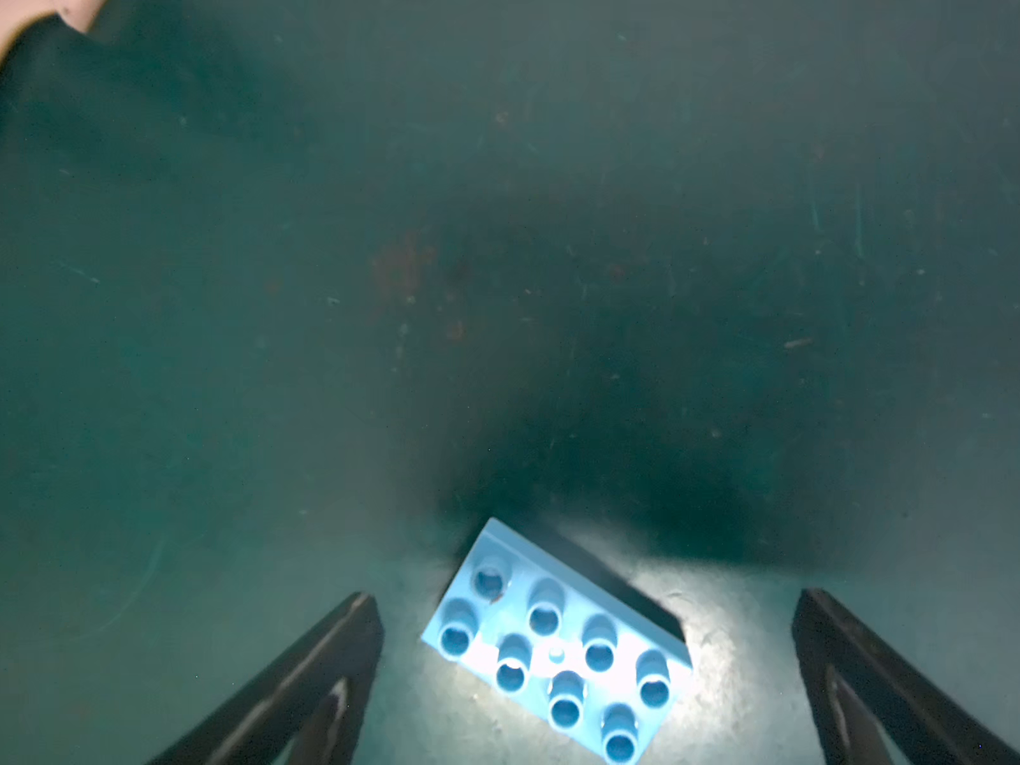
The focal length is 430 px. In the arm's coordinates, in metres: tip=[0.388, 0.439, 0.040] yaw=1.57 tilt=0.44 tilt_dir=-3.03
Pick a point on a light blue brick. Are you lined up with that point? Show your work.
Light blue brick: at (557, 652)
Spot straight below the gripper: (578, 598)
Offset right in the picture ~ -0.005 m
Offset up in the picture ~ -0.012 m
Picture right, in the arm's axes = (cos(yaw), sin(yaw)) = (cos(1.57), sin(1.57)) = (0.001, 1.000)
Picture up, in the arm's axes = (-sin(yaw), cos(yaw)) = (-1.000, 0.001)
Move = offset right * picture right + offset up * picture up = -0.005 * (0.001, 1.000) + (-0.012) * (-1.000, 0.001) = (0.012, -0.005) m
Goal = tip + move = (0.388, 0.439) + (0.012, -0.005) = (0.400, 0.434) m
Distance to move = sqrt(0.012**2 + (-0.005)**2) = 0.013 m
Lined up (within 0.02 m)? 0.013 < 0.02, so yes
